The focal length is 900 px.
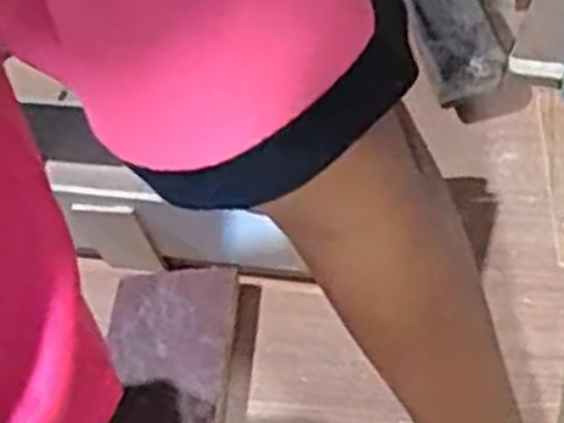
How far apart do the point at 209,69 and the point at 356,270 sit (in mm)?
147

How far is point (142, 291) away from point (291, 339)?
12.6 cm

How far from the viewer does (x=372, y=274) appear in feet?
1.111

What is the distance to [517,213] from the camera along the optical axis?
28.29 inches

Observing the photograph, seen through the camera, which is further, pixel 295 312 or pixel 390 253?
pixel 295 312

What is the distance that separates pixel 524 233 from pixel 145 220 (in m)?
0.296

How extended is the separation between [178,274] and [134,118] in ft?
1.645

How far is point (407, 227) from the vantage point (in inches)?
13.24

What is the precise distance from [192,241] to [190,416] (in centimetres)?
14.1

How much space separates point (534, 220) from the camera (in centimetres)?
70.7

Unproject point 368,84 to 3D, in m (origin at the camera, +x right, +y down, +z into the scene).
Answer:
(0.024, -0.035, 0.251)

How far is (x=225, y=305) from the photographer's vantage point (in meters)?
0.702

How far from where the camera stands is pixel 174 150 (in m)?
0.239

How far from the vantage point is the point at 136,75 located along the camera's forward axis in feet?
0.709

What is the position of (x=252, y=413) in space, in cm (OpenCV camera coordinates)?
(-2.1, 14.6, 64.9)

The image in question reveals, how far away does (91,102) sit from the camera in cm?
23.7

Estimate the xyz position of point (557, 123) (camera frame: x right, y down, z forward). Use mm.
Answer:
(234, -75, 753)

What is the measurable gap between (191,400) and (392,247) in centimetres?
34.6

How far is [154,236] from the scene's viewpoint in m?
0.719
